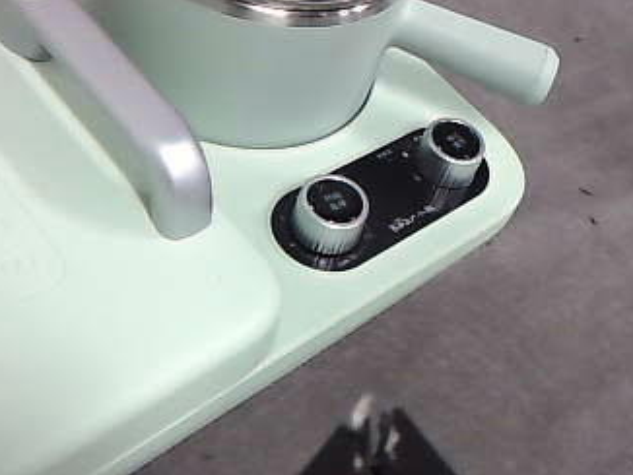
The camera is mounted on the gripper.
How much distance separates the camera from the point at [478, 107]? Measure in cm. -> The camera is 57.5 centimetres from the point at [478, 107].
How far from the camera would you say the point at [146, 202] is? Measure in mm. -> Looks like 350 millimetres.
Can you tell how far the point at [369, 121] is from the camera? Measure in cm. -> About 46.2 centimetres.
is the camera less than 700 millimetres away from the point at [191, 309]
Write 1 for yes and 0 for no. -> 1
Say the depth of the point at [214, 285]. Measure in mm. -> 337 millimetres, roughly.
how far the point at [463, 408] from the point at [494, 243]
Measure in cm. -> Straight line: 11.2 centimetres.
